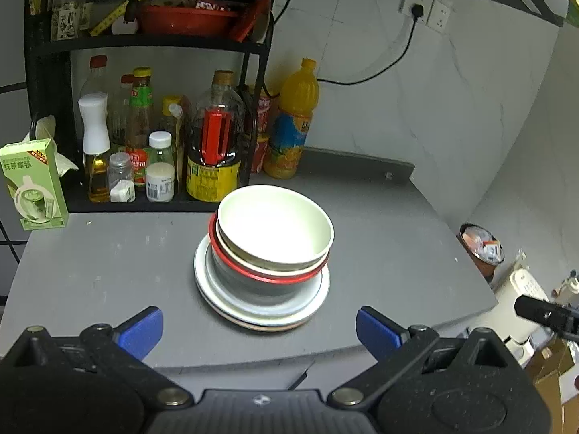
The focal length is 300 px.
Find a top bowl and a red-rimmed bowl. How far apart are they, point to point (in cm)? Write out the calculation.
Top bowl: at (255, 215), depth ≈ 38.5 cm
Red-rimmed bowl: at (220, 255), depth ≈ 34.5 cm
Offset across the image ≈ 6.3 cm
Depth offset = 38.5 − 34.5 = 4.0 cm
Distance = √(offset across the image² + depth offset²) = √(6.3² + 4.0²) = 7.5 cm
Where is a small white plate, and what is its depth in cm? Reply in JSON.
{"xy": [269, 324], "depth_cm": 36.0}
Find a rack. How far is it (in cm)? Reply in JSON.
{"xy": [48, 67], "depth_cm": 38.3}
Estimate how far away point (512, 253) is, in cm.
88.8
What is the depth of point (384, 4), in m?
0.480
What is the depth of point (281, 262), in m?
0.316
